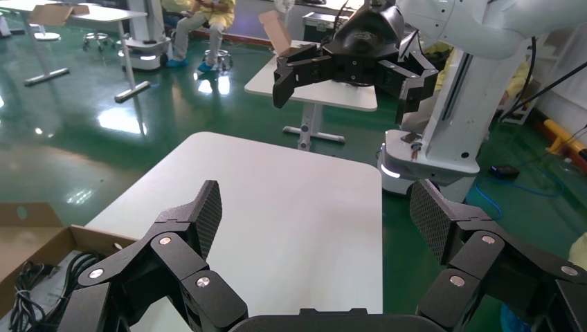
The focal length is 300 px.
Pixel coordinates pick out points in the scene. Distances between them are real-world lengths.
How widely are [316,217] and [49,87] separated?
380.1 cm

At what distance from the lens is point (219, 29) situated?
3.63 meters

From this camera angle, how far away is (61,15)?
2.48 meters

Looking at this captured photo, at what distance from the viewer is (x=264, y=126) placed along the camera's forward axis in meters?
2.82

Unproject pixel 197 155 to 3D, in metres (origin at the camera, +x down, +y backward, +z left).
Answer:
(-0.040, -0.881, 0.283)

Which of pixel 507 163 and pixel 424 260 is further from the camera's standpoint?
pixel 507 163

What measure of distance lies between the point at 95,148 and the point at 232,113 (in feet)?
3.99

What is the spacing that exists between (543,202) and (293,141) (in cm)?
203.7

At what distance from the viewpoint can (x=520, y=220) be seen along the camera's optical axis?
2.13 metres

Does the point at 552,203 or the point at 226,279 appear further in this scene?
the point at 552,203

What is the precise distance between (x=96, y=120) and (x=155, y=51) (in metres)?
1.44

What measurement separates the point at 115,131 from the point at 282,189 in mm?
2330

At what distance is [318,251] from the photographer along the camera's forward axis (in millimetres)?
617

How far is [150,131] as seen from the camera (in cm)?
258.3

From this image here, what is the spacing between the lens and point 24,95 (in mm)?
3002

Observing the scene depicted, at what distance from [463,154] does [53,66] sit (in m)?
4.68

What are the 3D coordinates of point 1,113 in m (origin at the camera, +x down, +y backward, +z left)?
(-0.504, -2.656, 2.598)

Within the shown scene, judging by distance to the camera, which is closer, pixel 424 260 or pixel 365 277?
pixel 365 277

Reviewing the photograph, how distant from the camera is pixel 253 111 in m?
3.09

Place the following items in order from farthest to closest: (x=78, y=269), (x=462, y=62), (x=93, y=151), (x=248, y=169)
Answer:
(x=93, y=151) > (x=462, y=62) > (x=248, y=169) > (x=78, y=269)

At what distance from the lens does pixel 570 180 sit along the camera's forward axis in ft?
8.67

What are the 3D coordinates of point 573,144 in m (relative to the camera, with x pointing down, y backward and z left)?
(-0.246, -2.951, -2.759)

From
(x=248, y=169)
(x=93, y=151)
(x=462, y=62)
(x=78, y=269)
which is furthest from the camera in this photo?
(x=93, y=151)
